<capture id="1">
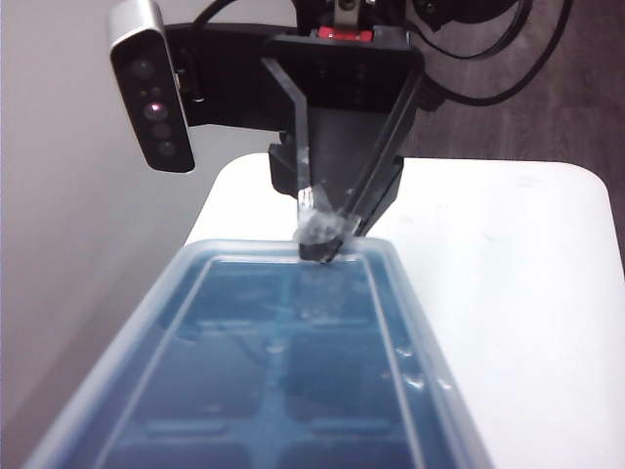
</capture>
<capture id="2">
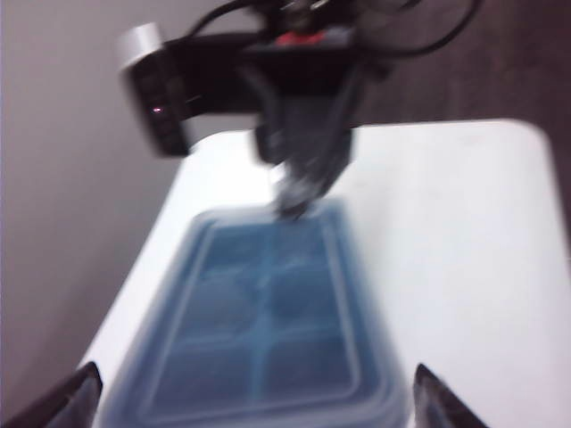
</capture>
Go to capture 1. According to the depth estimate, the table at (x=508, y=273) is 41.2 centimetres from the camera.
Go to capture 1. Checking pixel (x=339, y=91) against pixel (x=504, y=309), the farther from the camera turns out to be pixel (x=504, y=309).
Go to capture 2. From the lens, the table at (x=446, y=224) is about 41.4 centimetres away.
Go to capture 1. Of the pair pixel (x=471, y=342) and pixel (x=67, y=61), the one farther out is pixel (x=67, y=61).
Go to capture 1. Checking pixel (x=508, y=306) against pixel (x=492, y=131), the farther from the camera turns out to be pixel (x=492, y=131).
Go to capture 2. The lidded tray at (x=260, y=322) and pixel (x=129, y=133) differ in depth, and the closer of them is the lidded tray at (x=260, y=322).
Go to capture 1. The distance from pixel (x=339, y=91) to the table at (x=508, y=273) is 30.6 centimetres.
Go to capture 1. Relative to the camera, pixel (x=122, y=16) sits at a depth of 17.3 centimetres.
